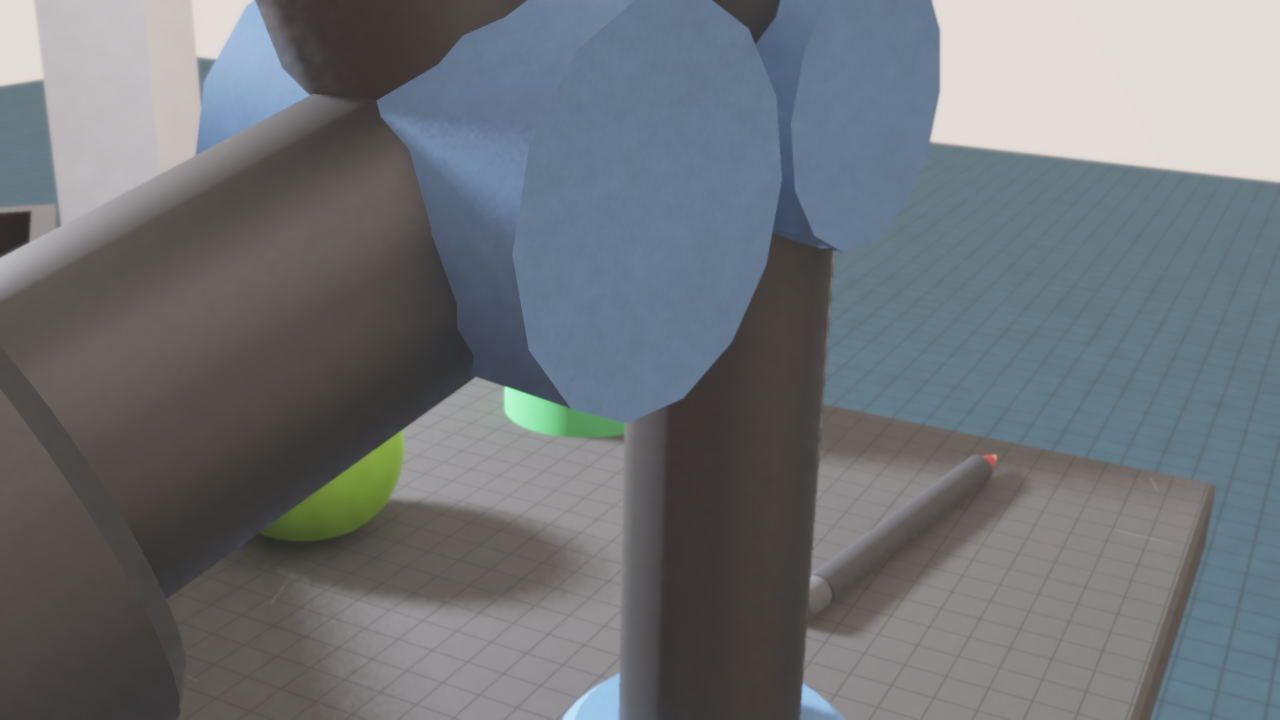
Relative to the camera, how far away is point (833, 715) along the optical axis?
32.3 cm

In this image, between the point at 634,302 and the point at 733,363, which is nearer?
the point at 634,302

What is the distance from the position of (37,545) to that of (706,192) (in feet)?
0.296

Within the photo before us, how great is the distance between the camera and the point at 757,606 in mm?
284

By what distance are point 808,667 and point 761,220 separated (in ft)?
0.801

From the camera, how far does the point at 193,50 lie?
287.1 cm

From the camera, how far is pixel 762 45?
0.233 metres

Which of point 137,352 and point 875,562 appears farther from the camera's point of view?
point 875,562

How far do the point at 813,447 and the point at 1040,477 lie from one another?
0.279 m

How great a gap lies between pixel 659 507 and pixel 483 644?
0.500 feet

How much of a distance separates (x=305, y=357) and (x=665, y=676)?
0.532 feet

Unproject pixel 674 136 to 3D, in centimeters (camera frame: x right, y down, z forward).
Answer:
(0.4, -2.7, 16.9)

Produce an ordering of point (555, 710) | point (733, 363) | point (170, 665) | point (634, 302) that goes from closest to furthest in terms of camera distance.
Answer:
point (170, 665)
point (634, 302)
point (733, 363)
point (555, 710)

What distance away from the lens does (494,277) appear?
155 mm

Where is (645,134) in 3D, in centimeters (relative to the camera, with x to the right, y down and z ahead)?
(0.1, -2.6, 16.4)

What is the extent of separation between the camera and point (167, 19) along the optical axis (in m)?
2.795

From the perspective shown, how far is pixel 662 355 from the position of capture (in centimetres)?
17.8

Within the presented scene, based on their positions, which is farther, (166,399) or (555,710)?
(555,710)

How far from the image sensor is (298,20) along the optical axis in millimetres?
164

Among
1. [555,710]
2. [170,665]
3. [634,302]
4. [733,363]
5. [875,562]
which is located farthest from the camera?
[875,562]

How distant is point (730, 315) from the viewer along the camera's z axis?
188 mm

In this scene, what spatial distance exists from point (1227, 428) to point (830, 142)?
249.1 centimetres

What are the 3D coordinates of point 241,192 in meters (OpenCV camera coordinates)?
(-0.043, -0.018, 0.152)
